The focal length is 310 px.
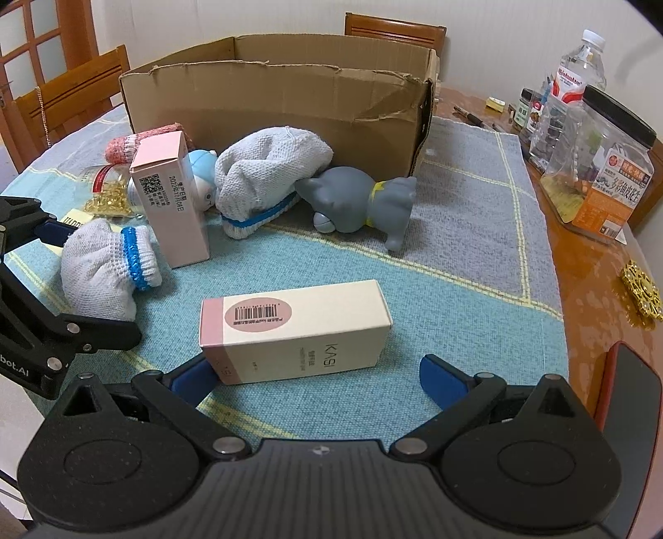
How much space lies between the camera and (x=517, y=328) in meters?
0.163

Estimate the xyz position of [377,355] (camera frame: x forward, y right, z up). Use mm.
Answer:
(138, 25, -32)

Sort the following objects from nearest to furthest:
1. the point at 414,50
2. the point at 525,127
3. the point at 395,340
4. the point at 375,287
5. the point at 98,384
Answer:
the point at 98,384
the point at 375,287
the point at 395,340
the point at 414,50
the point at 525,127

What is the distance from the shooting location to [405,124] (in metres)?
0.176

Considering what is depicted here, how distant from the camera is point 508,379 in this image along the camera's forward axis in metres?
0.143

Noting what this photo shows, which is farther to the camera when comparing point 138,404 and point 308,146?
point 308,146

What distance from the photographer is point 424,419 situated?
13.2cm

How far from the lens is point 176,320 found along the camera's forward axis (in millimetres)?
164

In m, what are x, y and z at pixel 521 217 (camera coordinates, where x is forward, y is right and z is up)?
(0.233, 0.181, 0.060)

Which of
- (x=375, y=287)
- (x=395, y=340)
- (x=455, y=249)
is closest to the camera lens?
(x=375, y=287)

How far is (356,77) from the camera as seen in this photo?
0.160 m

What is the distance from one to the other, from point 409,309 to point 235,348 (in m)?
0.105

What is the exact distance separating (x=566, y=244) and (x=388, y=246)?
18.9 cm

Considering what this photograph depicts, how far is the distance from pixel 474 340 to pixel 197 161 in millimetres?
216

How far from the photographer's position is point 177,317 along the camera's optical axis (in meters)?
0.165

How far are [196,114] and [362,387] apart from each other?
0.791ft

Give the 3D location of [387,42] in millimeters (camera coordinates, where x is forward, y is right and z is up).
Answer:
(284, 79, 295)

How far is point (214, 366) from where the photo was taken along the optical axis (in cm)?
11.5

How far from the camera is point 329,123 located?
19.1cm

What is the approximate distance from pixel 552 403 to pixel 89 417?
0.128m

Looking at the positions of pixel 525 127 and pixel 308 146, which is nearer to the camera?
pixel 308 146

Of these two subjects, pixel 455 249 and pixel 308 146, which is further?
pixel 455 249

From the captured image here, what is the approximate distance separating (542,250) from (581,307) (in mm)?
60
